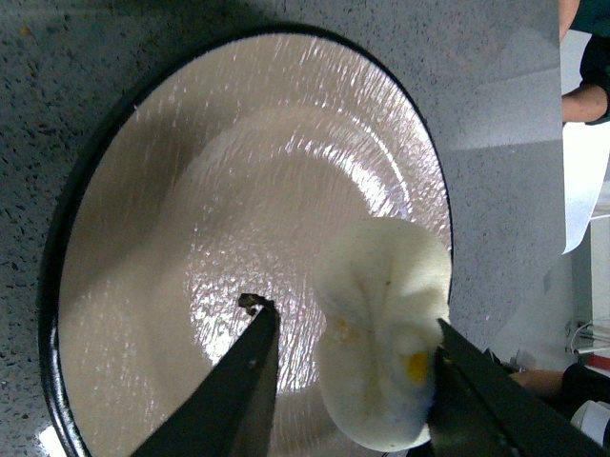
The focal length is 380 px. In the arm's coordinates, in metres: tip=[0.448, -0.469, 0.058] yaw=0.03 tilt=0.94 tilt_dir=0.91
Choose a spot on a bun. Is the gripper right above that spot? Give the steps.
Bun: pixel (380, 334)
Spot straight below the gripper: (337, 314)
Offset right in the picture ~ -0.003 m
Offset up in the picture ~ -0.004 m
Picture right, in the arm's axes = (cos(yaw), sin(yaw)) = (cos(0.03), sin(0.03)) = (1.000, 0.030)
Picture up, in the arm's axes = (-sin(yaw), cos(yaw)) = (-0.030, 1.000)
Move = offset right * picture right + offset up * picture up = -0.003 * (1.000, 0.030) + (-0.004) * (-0.030, 1.000) = (-0.003, -0.004) m
Target = tip + move = (0.448, -0.469) + (-0.003, -0.004) = (0.445, -0.473) m
Length of the move = sqrt((-0.003)**2 + (-0.004)**2) = 0.005 m
Lined up (within 0.02 m)? 0.005 < 0.02, so yes
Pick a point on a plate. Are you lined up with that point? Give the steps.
Plate: pixel (191, 238)
Spot straight below the gripper: (337, 314)
Offset right in the picture ~ -0.010 m
Offset up in the picture ~ 0.025 m
Picture right, in the arm's axes = (cos(yaw), sin(yaw)) = (cos(0.03), sin(0.03)) = (1.000, 0.030)
Picture up, in the arm's axes = (-sin(yaw), cos(yaw)) = (-0.030, 1.000)
Move = offset right * picture right + offset up * picture up = -0.010 * (1.000, 0.030) + 0.025 * (-0.030, 1.000) = (-0.011, 0.025) m
Target = tip + move = (0.448, -0.469) + (-0.011, 0.025) = (0.437, -0.444) m
Length of the move = sqrt((-0.011)**2 + 0.025**2) = 0.027 m
Lined up (within 0.02 m)? 0.027 >= 0.02, so no
